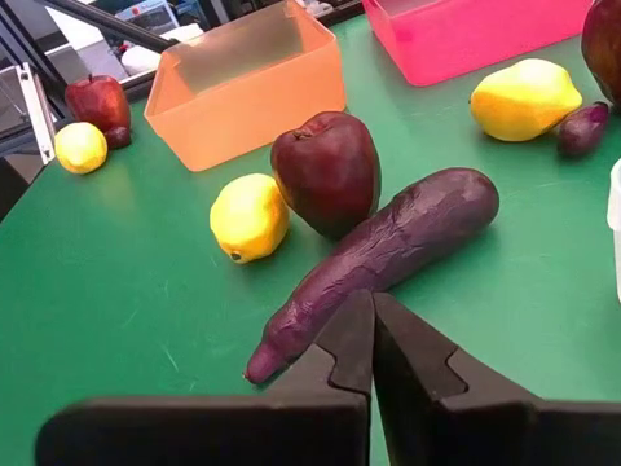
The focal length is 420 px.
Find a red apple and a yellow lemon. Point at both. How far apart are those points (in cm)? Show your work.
Red apple: pixel (324, 154), depth: about 23.0 cm
Yellow lemon: pixel (79, 140), depth: about 46.7 cm
Difference in the image plane: about 28.8 cm
Depth difference = 46.7 - 23.0 = 23.7 cm
Distance = sqrt(difference in the image plane^2 + depth difference^2) = sqrt(28.8^2 + 23.7^2) = 37.3 cm
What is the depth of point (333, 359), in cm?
6.9
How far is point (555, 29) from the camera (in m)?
0.369
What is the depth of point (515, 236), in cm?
23.3
